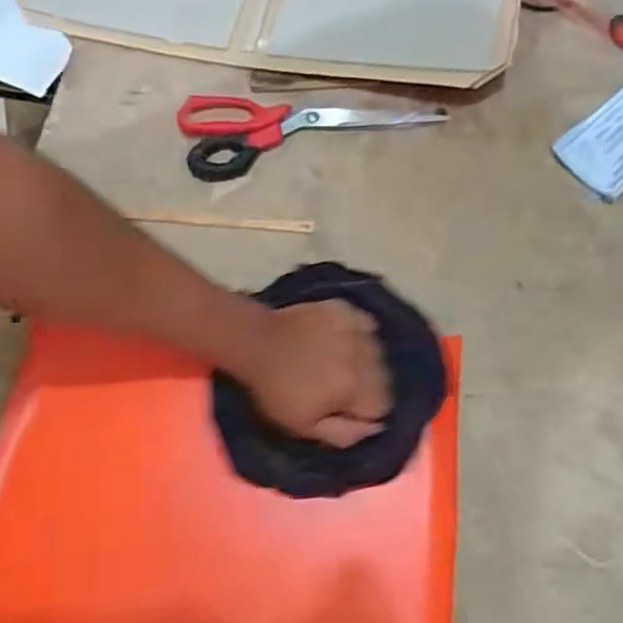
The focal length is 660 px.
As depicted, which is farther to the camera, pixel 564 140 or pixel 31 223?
pixel 564 140

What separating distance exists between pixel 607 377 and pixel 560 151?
0.637 feet

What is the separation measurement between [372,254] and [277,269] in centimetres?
8.1

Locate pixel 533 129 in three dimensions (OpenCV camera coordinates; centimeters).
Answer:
(19.6, -16.1, 55.9)

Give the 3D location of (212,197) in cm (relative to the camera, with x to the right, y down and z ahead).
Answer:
(-8.5, -10.0, 56.7)

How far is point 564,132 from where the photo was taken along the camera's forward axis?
55.4 centimetres

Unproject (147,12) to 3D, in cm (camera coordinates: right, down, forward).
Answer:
(-20.8, -38.0, 80.6)

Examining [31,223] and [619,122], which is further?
[619,122]

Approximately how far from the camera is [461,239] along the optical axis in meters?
0.548

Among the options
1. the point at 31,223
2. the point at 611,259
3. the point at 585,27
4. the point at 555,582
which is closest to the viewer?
the point at 31,223

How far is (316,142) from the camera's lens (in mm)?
573

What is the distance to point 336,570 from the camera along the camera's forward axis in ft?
1.613

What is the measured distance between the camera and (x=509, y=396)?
509mm

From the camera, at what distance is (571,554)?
1.557ft

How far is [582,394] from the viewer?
0.506 metres

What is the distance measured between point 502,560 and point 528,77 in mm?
399

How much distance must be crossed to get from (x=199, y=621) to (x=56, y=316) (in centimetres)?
24.2

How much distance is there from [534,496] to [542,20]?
1.396 ft

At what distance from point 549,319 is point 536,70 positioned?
231mm

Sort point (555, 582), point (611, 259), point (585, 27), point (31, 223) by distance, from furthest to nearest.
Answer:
point (585, 27), point (611, 259), point (555, 582), point (31, 223)

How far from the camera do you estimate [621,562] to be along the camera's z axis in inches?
18.47

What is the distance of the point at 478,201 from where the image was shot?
21.82 inches

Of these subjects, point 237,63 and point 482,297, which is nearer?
point 482,297
